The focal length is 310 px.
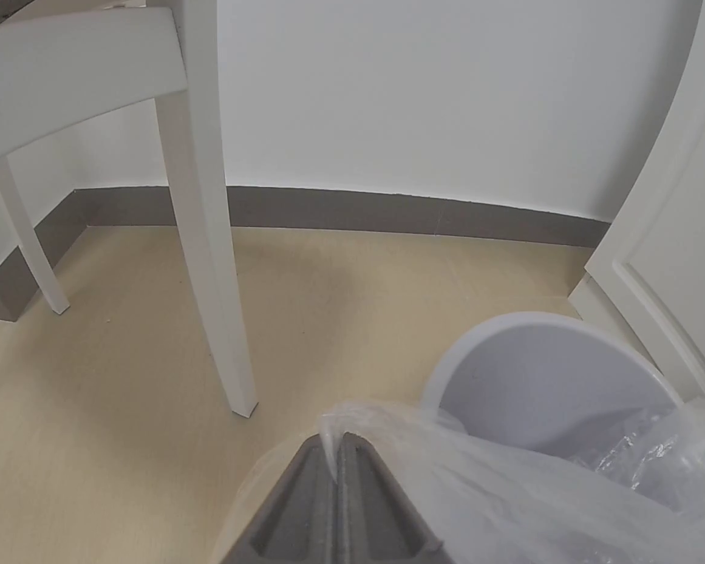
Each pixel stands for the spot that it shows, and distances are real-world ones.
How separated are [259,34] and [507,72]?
438mm

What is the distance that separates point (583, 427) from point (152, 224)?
766mm

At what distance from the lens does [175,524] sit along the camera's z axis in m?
0.244

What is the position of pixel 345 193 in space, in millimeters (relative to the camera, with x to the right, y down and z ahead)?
(-13, -177, 616)

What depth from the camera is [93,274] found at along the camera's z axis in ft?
1.534

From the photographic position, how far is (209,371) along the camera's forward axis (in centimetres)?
38.8

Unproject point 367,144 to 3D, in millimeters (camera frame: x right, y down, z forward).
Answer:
(30, -255, 552)

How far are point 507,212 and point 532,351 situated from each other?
1.882 ft

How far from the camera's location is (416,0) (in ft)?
1.266

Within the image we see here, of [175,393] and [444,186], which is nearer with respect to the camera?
[175,393]

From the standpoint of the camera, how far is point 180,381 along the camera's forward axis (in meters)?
0.367

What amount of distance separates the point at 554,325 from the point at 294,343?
33.7 cm

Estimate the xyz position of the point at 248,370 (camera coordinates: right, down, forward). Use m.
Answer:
(-0.108, 0.093, 0.310)

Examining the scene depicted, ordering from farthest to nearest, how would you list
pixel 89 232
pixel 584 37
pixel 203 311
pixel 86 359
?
pixel 89 232, pixel 584 37, pixel 86 359, pixel 203 311

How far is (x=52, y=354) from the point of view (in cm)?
34.1

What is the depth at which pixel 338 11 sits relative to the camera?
38.9cm

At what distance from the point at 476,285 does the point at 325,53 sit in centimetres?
50.1

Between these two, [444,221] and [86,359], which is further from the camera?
[444,221]

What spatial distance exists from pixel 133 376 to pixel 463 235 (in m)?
0.711

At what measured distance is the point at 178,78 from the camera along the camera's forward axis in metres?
0.112

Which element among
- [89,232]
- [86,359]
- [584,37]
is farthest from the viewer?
[89,232]

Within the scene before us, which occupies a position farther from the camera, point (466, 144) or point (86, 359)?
point (466, 144)

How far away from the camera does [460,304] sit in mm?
553
